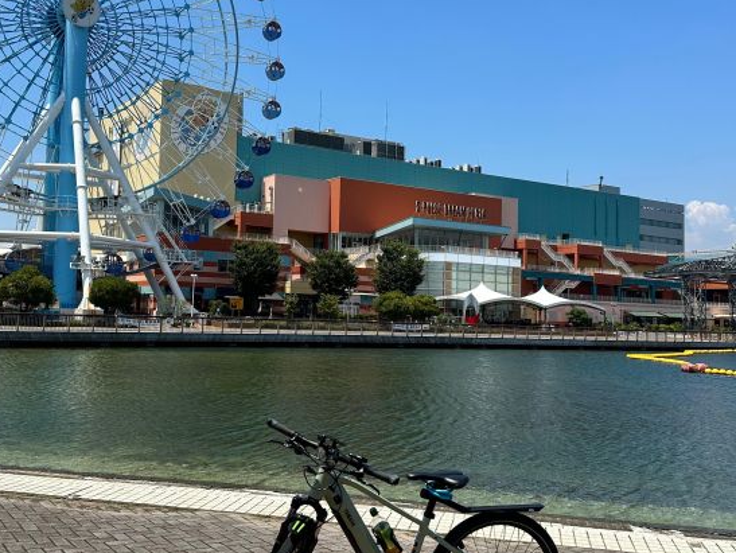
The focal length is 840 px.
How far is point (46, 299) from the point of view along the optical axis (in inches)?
2239

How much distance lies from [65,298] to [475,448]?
5071 cm

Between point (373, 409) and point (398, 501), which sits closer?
point (398, 501)

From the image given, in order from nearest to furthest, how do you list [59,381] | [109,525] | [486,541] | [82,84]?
[486,541]
[109,525]
[59,381]
[82,84]

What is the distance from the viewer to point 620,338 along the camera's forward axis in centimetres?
7528

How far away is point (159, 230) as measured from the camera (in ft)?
238

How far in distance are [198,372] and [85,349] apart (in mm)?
15165

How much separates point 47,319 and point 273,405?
30.3 meters

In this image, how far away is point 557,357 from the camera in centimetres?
5731

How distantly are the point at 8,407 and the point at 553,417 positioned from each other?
46.9ft

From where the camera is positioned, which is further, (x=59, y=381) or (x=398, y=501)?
(x=59, y=381)

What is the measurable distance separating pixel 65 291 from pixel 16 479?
180 ft

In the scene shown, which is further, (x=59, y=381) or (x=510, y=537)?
(x=59, y=381)

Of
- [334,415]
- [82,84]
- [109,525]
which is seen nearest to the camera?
[109,525]

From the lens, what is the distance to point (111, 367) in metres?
33.9

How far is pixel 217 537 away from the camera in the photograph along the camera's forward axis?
783 cm

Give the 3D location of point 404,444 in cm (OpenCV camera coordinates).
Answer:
(72, 343, 1735)

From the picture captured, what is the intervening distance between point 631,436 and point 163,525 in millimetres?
14584

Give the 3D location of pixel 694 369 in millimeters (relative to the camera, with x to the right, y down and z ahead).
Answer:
(16812, 4770, 45065)

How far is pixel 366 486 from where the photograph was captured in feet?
16.5

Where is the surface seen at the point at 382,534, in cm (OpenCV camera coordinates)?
(8, 151, 498)

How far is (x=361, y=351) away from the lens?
53.1 m

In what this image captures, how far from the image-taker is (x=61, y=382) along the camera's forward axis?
27.2 metres
